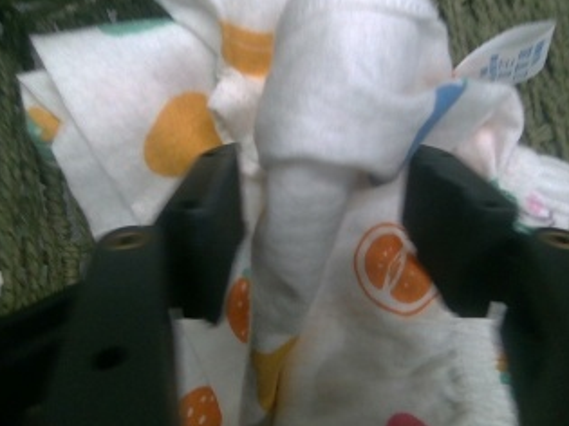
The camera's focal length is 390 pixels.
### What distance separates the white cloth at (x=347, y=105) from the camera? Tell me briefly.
6.9 centimeters or so.

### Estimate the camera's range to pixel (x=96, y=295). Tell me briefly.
6.1 centimeters.

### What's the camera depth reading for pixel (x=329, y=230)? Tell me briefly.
About 7.9 centimeters.

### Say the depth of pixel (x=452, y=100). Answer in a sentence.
It's roughly 7.9 centimeters from the lens.

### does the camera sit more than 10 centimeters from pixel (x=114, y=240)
no

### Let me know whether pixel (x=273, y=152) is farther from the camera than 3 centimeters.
yes

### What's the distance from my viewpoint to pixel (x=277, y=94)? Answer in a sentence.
It's about 7.4 centimeters away.

